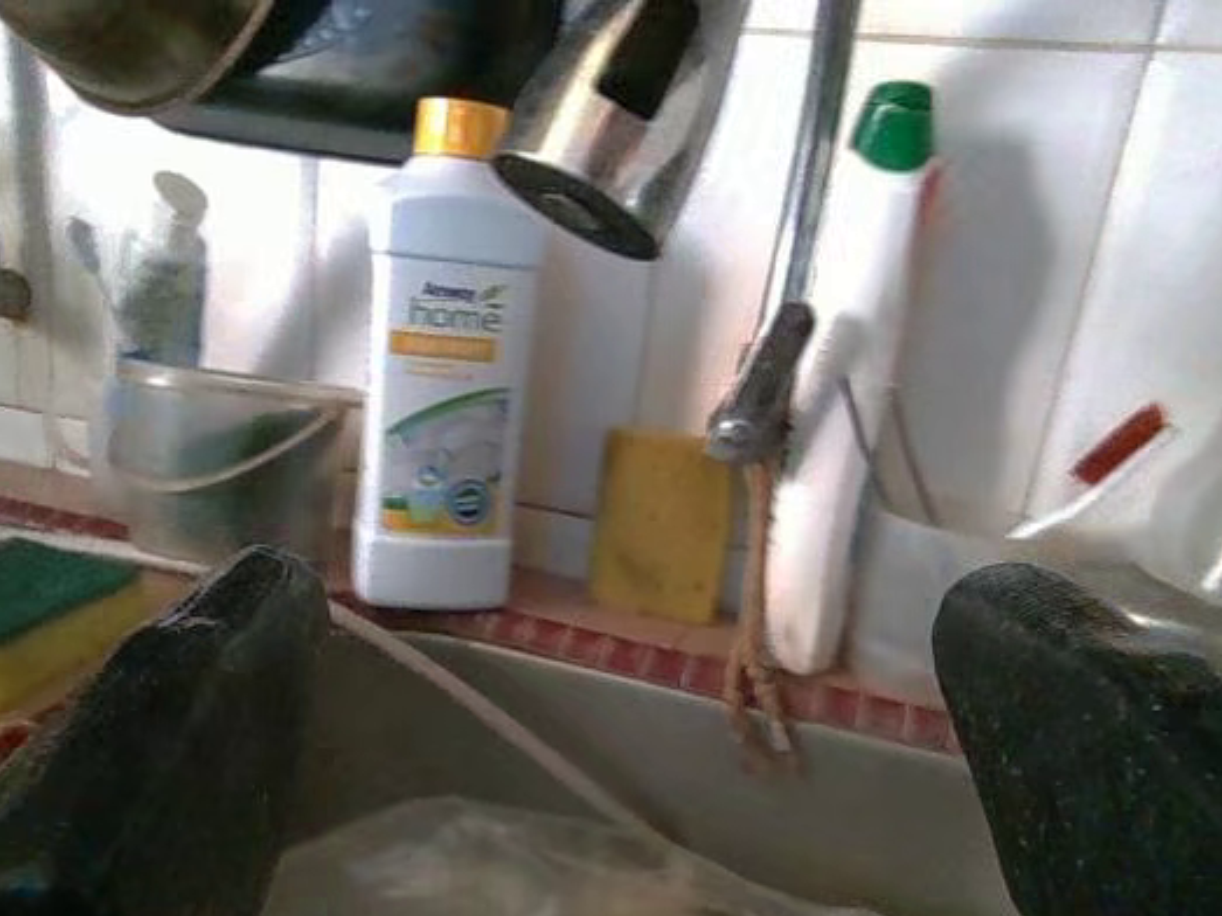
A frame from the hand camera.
* **required jaw opening for the yellow sponge at pixel (669,496) (cm):** 6.1
* **the yellow sponge at pixel (669,496) longest visible dimension (cm):** 8.7
* **distance from camera to the yellow sponge at pixel (669,496) (cm):** 44.7
